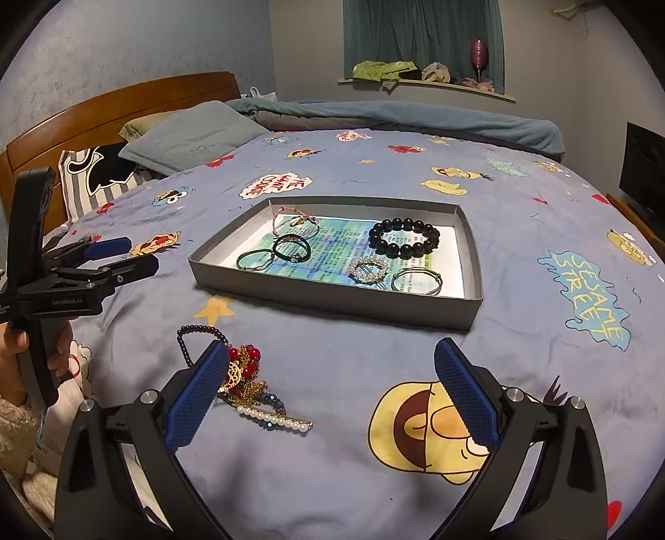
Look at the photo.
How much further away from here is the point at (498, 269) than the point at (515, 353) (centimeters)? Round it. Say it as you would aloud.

Nine centimetres.

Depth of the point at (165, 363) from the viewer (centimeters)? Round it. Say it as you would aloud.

Twenty centimetres.

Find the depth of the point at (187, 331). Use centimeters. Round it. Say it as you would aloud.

Twenty-three centimetres.

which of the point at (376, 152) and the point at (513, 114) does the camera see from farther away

The point at (513, 114).

